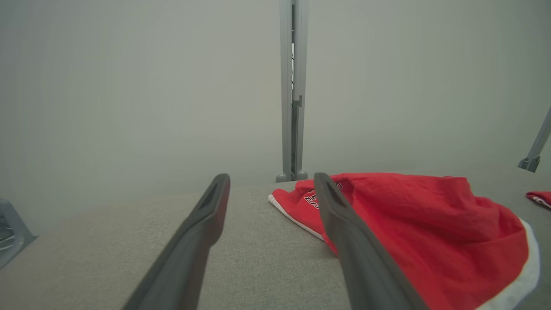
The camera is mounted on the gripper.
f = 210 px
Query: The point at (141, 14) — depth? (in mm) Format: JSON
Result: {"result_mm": 518}
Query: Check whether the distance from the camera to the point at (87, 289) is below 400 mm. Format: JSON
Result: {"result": true}
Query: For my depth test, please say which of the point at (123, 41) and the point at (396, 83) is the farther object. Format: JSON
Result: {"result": "point at (396, 83)"}
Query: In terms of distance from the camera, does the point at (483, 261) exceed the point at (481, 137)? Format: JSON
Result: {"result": false}
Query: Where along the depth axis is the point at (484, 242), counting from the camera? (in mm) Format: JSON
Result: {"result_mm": 198}
